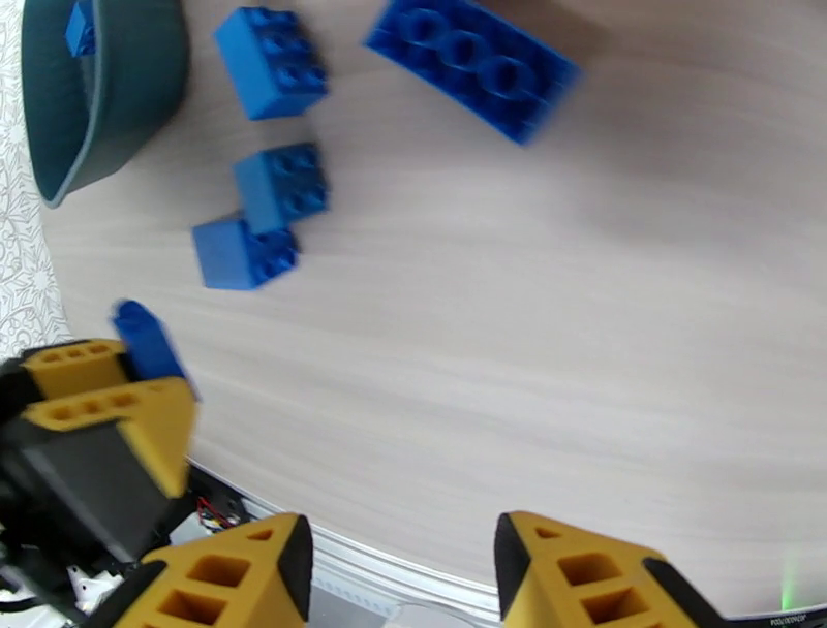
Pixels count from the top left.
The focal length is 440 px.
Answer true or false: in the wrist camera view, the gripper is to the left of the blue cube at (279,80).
false
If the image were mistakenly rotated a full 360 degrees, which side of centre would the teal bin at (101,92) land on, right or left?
left
